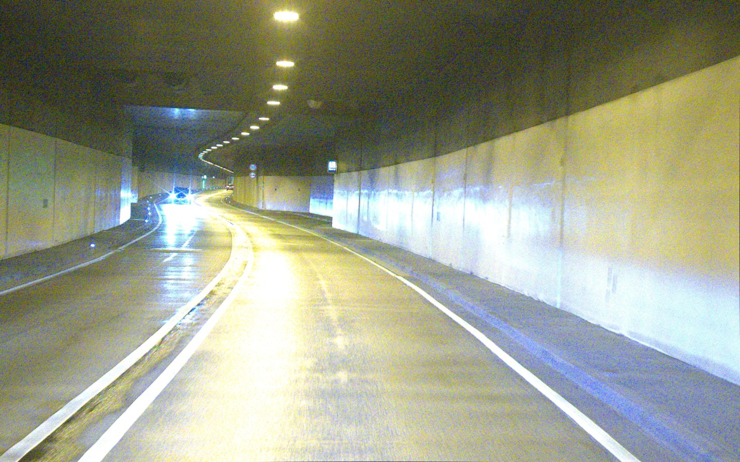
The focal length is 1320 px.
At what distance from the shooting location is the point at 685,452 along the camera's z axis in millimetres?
8154

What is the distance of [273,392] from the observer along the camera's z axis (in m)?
10.6

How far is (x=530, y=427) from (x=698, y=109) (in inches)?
175

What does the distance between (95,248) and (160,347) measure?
20.2 metres

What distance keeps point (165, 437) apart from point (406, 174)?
3367 centimetres

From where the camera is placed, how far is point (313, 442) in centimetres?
848

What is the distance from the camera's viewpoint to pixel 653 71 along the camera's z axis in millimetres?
13923

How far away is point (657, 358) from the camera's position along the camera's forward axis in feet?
38.8

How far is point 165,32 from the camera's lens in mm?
27543

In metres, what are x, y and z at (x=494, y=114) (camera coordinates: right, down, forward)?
(2.50, -2.20, 26.10)

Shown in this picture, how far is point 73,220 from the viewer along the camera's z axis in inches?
1357

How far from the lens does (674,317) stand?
1273cm

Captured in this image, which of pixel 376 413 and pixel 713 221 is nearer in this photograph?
pixel 376 413

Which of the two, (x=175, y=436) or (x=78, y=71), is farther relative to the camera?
(x=78, y=71)

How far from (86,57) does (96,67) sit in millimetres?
2619

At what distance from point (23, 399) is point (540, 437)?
4163 mm

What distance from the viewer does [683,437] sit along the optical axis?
8.35 metres

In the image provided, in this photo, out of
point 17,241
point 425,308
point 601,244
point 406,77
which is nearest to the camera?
point 601,244

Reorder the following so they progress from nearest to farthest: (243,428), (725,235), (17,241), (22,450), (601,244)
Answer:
(22,450)
(243,428)
(725,235)
(601,244)
(17,241)

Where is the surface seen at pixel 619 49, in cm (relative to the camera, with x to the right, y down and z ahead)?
(297, -207, 1554)

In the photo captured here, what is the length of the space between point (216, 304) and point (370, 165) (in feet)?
118

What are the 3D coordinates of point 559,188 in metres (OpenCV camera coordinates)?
(2.79, -0.54, 19.17)

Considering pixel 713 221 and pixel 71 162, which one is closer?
pixel 713 221
